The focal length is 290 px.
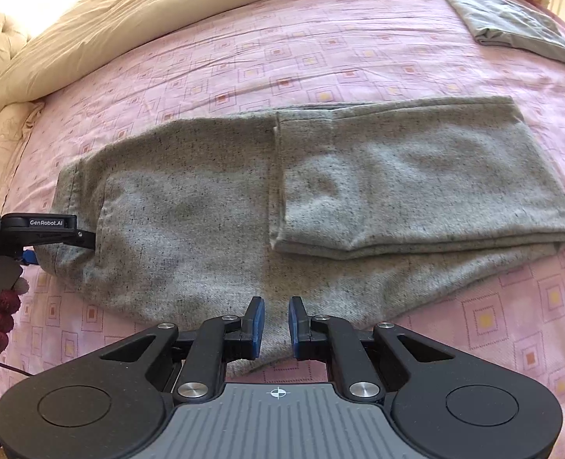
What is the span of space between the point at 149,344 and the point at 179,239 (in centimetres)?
18.0

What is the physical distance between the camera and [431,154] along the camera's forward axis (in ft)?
0.756

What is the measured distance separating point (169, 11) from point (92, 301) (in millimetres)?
621

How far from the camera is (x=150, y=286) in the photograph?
8.99 inches

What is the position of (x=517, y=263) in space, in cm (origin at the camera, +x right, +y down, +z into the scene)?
(19.8, 2.7, 18.2)

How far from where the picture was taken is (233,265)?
23.3cm

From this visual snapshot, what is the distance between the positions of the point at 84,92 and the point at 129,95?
22.9 cm

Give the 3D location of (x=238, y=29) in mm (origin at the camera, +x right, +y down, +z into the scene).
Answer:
(-80, -372, 441)

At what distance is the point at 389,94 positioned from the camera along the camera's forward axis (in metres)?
0.292

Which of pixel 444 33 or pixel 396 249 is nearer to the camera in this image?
pixel 396 249

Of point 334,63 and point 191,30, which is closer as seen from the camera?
point 334,63

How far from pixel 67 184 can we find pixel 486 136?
1.563 ft

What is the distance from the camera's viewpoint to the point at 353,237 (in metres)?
0.213

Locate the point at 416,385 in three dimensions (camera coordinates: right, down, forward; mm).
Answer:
(31, 35, 54)

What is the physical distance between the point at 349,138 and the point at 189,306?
20.4 cm

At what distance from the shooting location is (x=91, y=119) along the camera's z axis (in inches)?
16.69

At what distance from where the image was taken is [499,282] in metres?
0.184

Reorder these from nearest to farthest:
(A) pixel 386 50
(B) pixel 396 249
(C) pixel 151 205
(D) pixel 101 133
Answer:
(B) pixel 396 249, (C) pixel 151 205, (A) pixel 386 50, (D) pixel 101 133

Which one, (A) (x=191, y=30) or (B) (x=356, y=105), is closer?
(B) (x=356, y=105)

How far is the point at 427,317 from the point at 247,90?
1.067 ft

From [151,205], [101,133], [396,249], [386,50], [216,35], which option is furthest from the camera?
[216,35]

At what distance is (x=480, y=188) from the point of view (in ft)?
0.699

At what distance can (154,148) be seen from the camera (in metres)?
0.283
